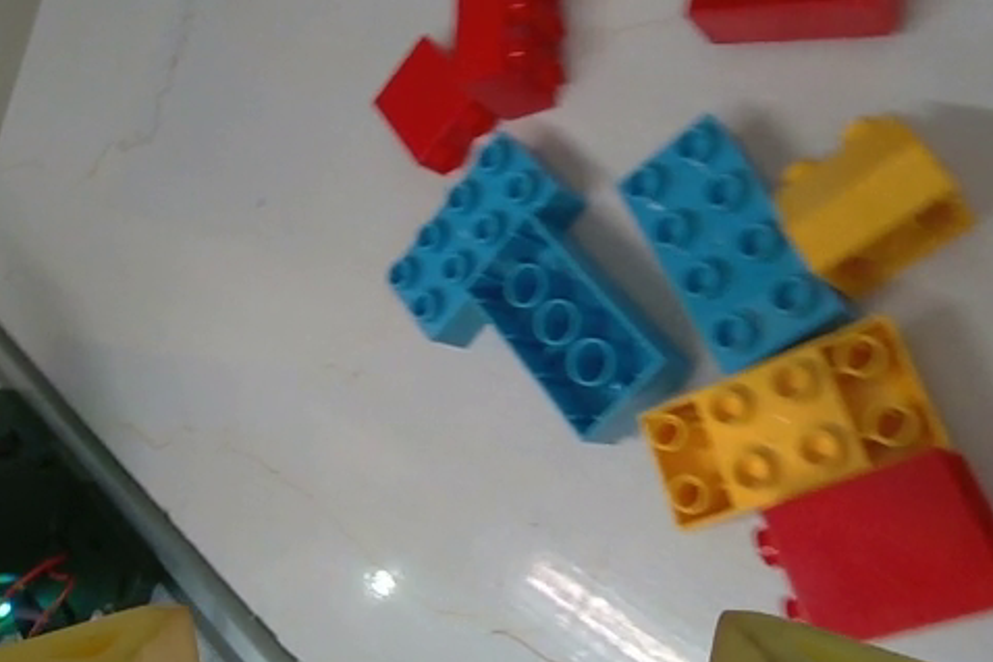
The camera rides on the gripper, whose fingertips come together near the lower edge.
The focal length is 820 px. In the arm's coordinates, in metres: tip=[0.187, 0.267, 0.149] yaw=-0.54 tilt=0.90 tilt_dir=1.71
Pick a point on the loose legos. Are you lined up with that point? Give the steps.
Loose legos: pixel (696, 274)
Spot straight below the gripper: (767, 583)
Gap right in the image ≈ -0.013 m
Gap up in the image ≈ 0.075 m
Image right, in the arm's axes = (cos(yaw), sin(yaw)) = (cos(-0.54), sin(-0.54)) = (0.858, -0.514)
Image up, in the arm's axes = (-sin(yaw), cos(yaw)) = (0.514, 0.858)
Move = gap right * image right + gap up * image up = -0.013 * (0.858, -0.514) + 0.075 * (0.514, 0.858) = (0.027, 0.071) m
New position = tip + move = (0.187, 0.267) + (0.027, 0.071) = (0.214, 0.338) m
Distance to move = sqrt(0.027^2 + 0.071^2) = 0.076 m
Lined up (within 0.02 m)? 0.076 >= 0.02, so no
